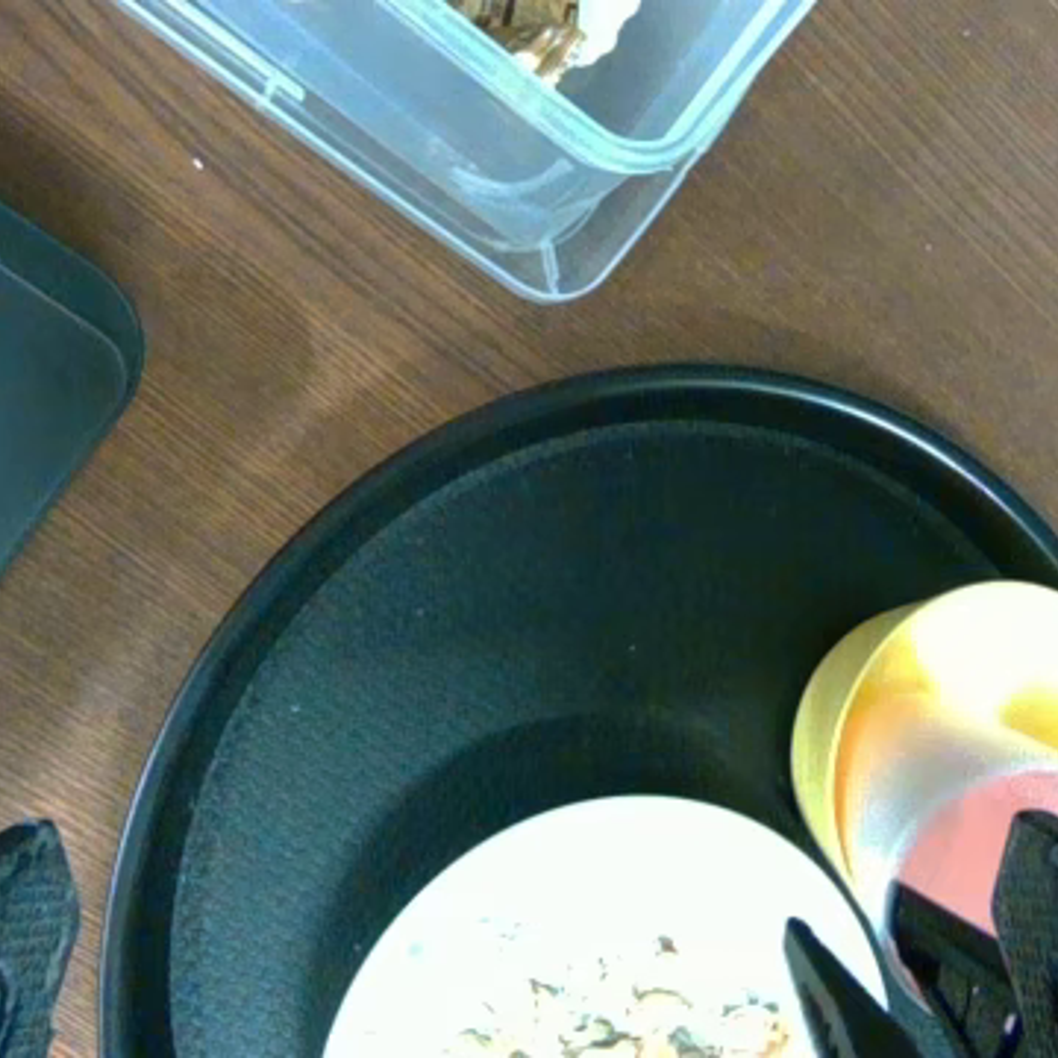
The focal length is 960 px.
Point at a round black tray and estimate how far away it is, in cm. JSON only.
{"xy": [530, 636], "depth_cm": 30.6}
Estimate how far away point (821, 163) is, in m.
0.344
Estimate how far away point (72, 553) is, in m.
0.274
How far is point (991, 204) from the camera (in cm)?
36.3
